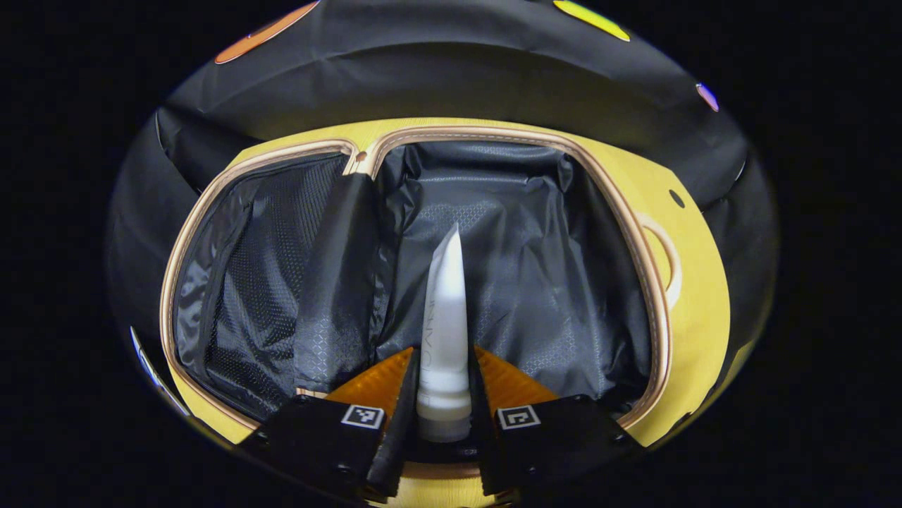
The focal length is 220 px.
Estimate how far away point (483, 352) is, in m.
0.127
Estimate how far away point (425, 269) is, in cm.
17.2
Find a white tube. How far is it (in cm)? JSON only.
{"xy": [445, 317], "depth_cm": 12.7}
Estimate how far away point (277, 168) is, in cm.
16.6
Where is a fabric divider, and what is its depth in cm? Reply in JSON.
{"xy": [338, 276], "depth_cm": 10.7}
